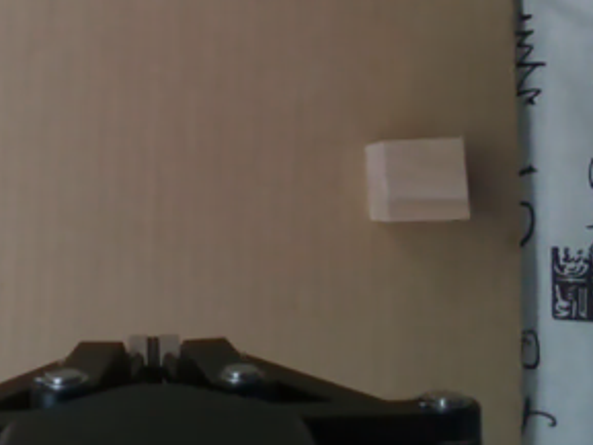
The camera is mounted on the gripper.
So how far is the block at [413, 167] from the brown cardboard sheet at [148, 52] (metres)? 0.100 metres.
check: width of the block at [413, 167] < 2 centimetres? Nope.
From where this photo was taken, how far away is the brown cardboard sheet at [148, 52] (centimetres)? 32.7 centimetres.
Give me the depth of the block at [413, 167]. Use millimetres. 317 millimetres.
